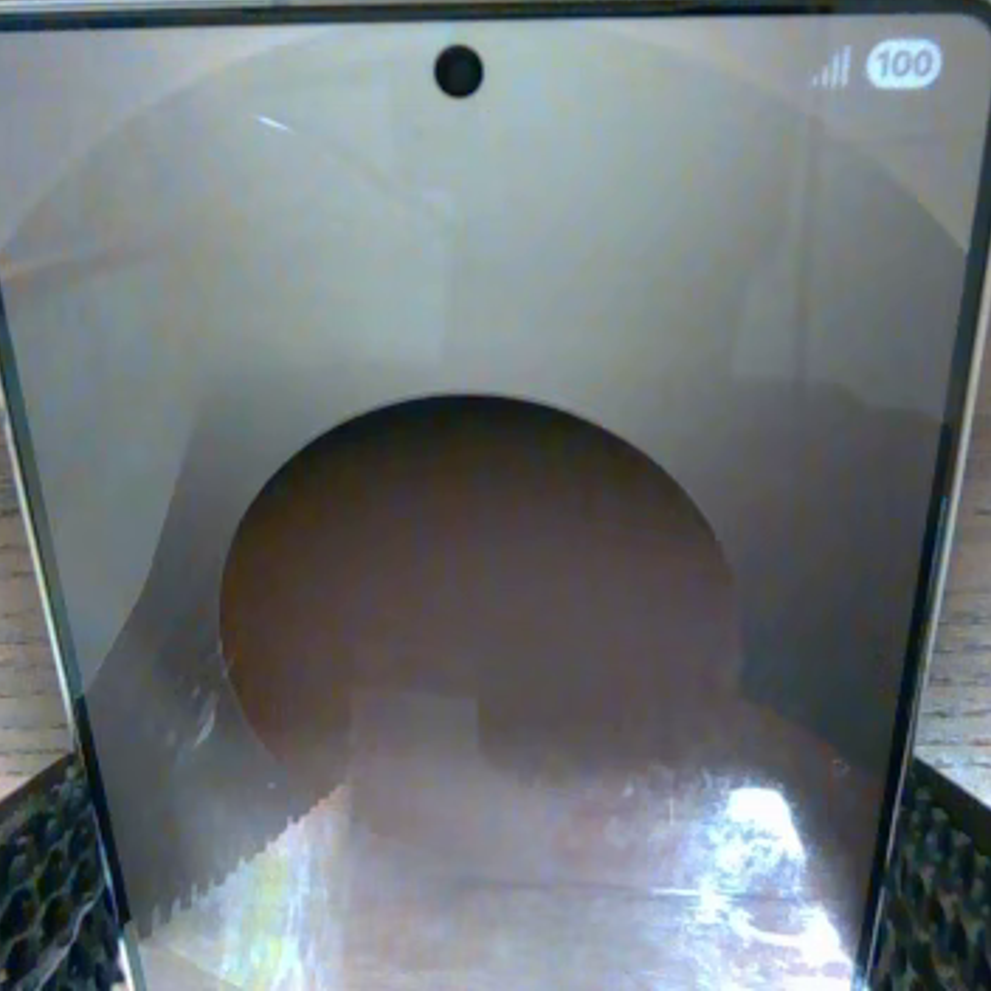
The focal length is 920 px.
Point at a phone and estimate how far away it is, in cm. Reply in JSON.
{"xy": [485, 274], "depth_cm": 6.9}
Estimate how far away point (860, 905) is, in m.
0.090
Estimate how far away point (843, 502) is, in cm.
7.5
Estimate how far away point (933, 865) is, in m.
0.079
